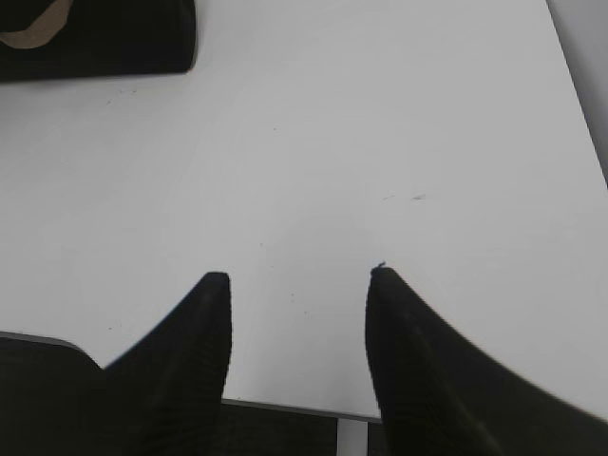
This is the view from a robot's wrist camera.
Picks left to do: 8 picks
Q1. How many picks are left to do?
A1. There are 8 picks left to do.

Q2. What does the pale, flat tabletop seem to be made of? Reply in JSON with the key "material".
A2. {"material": "smooth laminate or painted board"}

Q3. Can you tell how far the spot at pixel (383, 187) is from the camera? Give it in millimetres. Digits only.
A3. 384

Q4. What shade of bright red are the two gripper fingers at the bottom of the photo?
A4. They're black, not red.

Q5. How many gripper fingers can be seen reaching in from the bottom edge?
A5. Two fingers

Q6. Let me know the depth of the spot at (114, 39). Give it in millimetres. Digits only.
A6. 421

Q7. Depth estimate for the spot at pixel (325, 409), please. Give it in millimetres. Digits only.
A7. 287

